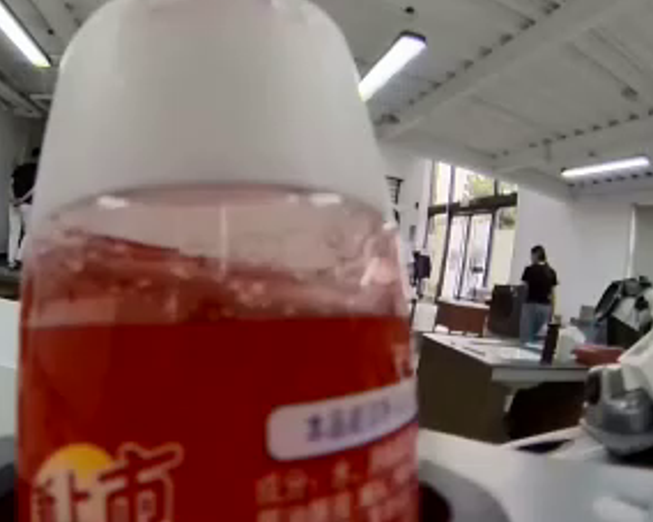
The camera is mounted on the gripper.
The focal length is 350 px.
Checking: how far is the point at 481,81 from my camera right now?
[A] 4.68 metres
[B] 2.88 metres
B
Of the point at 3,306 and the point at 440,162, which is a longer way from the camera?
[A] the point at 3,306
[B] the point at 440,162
B
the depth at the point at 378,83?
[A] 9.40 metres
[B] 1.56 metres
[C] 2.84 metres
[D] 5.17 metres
C
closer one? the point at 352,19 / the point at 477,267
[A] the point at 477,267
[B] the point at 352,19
B
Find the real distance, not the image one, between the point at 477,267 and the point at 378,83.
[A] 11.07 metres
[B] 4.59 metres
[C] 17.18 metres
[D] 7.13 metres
B
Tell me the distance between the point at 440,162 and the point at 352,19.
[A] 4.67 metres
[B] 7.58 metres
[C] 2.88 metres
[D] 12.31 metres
C
